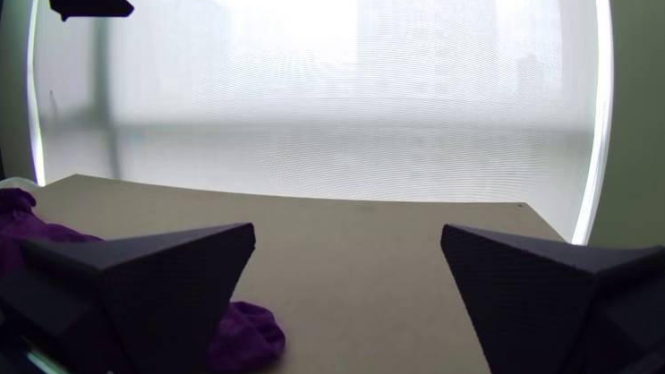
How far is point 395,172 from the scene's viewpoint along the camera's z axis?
637mm

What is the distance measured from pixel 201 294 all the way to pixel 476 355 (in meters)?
0.23

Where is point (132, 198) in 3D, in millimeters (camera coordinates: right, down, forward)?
(-434, 36, 564)

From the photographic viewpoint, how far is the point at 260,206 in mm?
547

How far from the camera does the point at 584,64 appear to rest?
48.6 cm

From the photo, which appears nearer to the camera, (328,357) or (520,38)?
(328,357)

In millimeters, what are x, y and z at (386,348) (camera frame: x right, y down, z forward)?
(43, 139, 234)

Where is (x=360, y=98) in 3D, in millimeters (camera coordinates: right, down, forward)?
(55, -177, 600)

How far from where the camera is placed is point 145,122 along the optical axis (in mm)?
697

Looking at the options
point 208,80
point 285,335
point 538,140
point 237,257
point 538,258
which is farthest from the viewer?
point 208,80

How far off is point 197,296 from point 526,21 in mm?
712

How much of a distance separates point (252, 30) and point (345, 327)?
589mm

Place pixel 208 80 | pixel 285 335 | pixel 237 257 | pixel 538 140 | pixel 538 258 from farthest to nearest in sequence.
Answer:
pixel 208 80 > pixel 538 140 > pixel 285 335 > pixel 237 257 > pixel 538 258

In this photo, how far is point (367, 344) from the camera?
0.24 meters

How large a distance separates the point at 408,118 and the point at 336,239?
0.31 metres

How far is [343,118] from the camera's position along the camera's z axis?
2.027 ft

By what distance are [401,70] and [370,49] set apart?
7.5 cm

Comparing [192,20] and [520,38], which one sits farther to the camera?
[192,20]

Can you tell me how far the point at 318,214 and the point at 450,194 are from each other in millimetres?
306

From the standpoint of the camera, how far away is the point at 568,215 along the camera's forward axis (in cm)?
61.0

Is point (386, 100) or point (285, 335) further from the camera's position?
point (386, 100)

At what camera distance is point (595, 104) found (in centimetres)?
50.9

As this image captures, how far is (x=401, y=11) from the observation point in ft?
1.73
